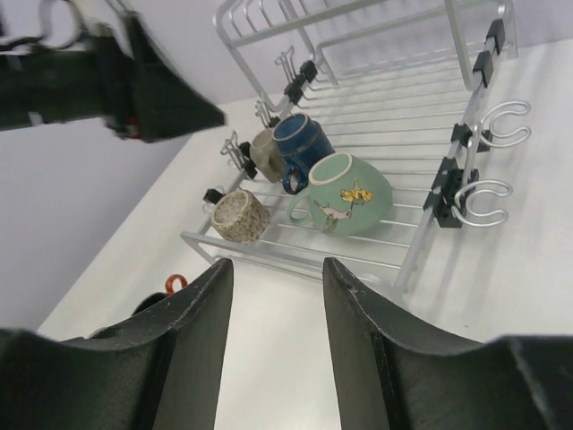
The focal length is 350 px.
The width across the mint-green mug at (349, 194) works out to 0.08 metres.
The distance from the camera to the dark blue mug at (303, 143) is 0.41 metres.
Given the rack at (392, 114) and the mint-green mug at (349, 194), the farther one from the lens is the rack.
